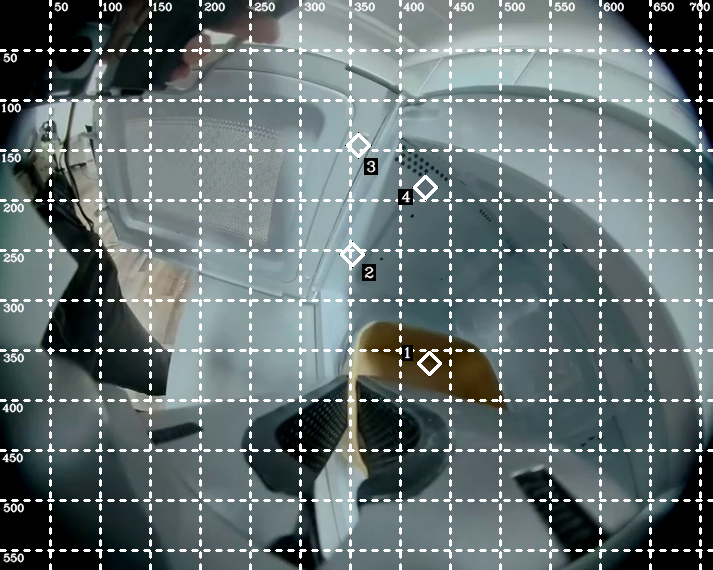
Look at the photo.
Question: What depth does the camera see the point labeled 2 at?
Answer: 17.0 centimeters

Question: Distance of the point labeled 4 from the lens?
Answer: 12.4 centimeters

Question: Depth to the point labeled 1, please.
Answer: 16.1 centimeters

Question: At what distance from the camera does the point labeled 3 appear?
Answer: 9.9 centimeters

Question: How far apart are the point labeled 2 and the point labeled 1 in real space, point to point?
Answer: 14.1 centimeters

